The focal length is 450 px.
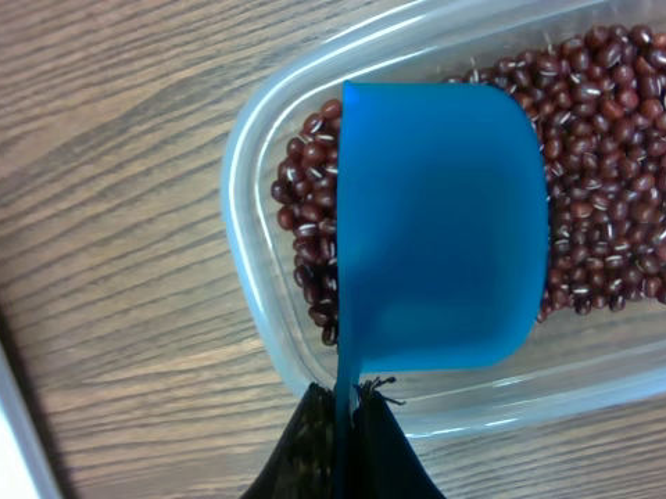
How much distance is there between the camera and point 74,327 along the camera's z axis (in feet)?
0.729

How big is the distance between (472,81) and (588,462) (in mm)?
180

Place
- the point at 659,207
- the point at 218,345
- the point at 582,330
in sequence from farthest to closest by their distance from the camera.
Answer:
the point at 218,345, the point at 582,330, the point at 659,207

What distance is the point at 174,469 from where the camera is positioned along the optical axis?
230mm

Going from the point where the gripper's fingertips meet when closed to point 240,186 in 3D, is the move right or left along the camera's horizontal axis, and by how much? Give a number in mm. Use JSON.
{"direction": "left", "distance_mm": 44}

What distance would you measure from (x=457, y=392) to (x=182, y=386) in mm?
130

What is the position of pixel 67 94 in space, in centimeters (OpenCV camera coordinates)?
(-11.6, -6.8, 20.1)

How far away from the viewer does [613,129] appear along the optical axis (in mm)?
138

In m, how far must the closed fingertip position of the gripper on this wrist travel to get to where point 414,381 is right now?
0.118

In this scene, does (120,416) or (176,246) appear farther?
(120,416)

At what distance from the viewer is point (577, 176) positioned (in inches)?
5.73

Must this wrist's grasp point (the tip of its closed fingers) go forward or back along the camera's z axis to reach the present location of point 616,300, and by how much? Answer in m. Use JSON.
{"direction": "forward", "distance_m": 0.054}

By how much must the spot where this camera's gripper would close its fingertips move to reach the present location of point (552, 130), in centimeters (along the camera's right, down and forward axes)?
(6.8, -7.3, 4.8)

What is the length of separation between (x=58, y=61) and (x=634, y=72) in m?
0.224

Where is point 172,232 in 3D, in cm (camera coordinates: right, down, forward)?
(-7.2, -0.8, 20.6)

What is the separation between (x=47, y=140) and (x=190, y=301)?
9.6cm

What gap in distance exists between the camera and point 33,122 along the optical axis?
205mm

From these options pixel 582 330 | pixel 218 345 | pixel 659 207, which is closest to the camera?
pixel 659 207

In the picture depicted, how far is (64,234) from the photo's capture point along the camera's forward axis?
8.41 inches

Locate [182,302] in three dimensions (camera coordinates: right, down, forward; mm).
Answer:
(-69, 25, 212)

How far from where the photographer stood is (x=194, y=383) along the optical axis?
21.9cm

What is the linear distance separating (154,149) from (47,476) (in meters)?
0.168

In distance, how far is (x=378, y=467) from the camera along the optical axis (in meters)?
0.061

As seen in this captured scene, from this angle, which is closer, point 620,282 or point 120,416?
point 620,282

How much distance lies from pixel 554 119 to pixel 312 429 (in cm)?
12.5

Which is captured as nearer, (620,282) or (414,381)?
(620,282)

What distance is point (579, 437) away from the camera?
20.0 centimetres
